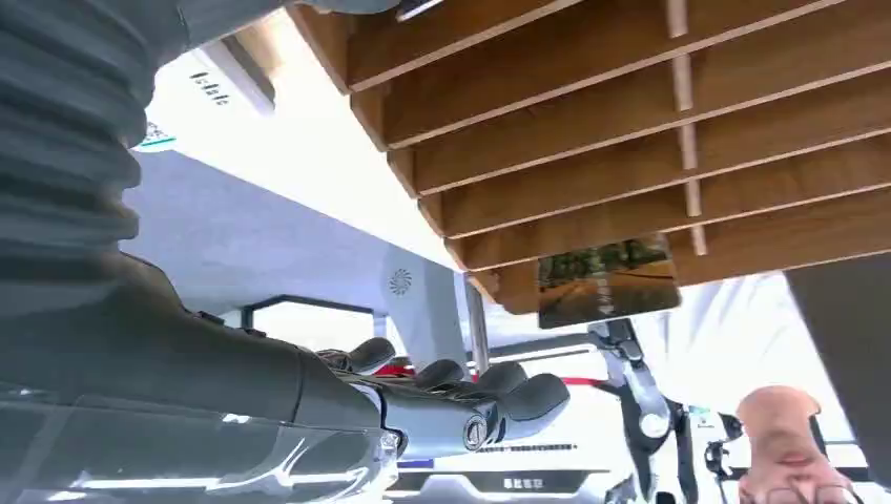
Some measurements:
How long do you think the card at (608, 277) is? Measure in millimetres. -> 54 mm
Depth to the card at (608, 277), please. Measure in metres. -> 0.187 m
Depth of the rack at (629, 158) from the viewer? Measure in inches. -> 6.9 in
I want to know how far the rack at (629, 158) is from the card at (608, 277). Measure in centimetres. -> 4.9 cm
